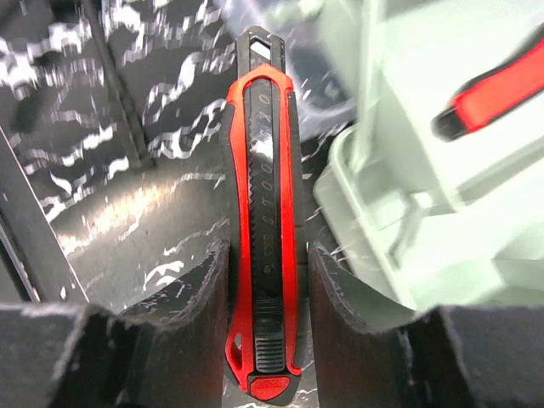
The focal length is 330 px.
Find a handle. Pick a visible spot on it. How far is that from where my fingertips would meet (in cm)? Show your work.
Where the fingertips would meet: at (271, 251), depth ≈ 14.9 cm
Handle: at (495, 93), depth ≈ 22.0 cm
Ahead = object depth - fingertip depth = 22.0 - 14.9 = 7.1 cm
Right of the fingertips ≈ 14.9 cm
Down from the fingertips ≈ -9.6 cm
Total distance = √(ahead² + right² + down²) = √(7.1² + 14.9² + (-9.6)²) = 19.1 cm
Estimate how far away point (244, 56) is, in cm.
15.5
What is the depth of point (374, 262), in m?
0.253
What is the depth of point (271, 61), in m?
0.156
